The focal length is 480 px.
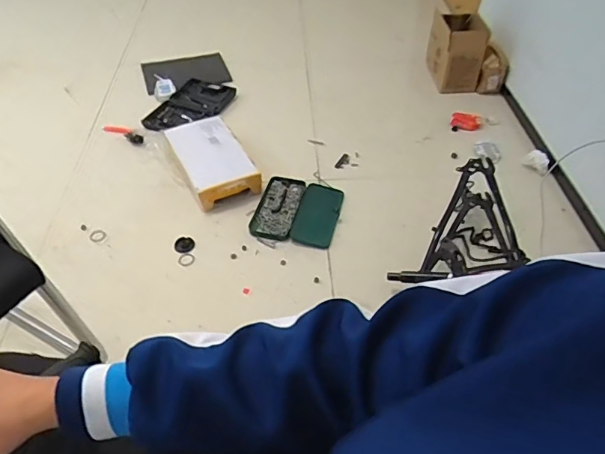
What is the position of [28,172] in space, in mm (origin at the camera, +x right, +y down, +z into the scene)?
(-891, -177, 1632)

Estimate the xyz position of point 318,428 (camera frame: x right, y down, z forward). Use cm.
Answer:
(1.3, 15.4, 36.9)

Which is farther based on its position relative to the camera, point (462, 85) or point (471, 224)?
point (462, 85)

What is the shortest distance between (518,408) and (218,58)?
6.747 feet

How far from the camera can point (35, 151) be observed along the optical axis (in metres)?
1.662

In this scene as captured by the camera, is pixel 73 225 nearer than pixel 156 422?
No

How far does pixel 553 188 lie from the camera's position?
1.465m

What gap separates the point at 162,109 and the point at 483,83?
127.5cm

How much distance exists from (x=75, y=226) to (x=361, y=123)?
997 millimetres

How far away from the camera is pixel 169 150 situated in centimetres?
158.7

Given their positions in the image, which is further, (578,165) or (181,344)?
(578,165)

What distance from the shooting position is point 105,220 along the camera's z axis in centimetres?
144.6

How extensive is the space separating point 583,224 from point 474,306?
132.0 centimetres

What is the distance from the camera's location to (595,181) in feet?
4.102

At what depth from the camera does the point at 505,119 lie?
71.11 inches

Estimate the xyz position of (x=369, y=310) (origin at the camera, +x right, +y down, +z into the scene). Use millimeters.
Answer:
(178, 221, 1274)

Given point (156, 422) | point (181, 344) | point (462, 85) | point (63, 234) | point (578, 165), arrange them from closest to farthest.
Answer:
point (156, 422) < point (181, 344) < point (578, 165) < point (63, 234) < point (462, 85)

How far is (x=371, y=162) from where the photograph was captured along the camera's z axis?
1.626 m

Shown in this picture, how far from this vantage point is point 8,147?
5.421 ft

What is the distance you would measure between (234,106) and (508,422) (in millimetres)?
1756

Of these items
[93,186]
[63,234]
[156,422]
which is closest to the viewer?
[156,422]

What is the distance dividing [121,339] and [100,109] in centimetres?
100.5

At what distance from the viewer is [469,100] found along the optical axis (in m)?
1.885
